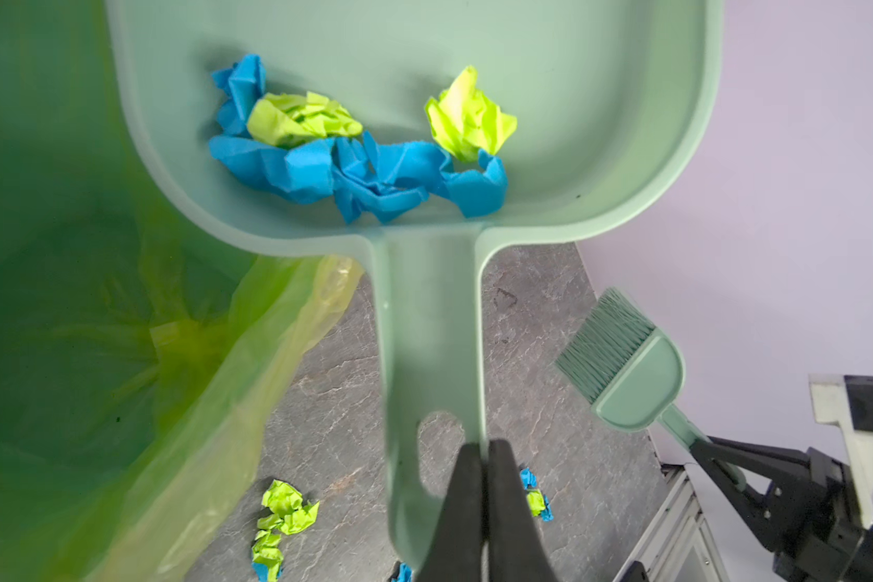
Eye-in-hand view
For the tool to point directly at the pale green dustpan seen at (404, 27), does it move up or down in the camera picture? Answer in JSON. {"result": "up"}
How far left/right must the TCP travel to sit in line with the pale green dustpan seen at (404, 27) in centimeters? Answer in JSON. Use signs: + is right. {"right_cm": -2.1}
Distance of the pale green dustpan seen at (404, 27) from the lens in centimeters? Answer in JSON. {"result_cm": 11.0}
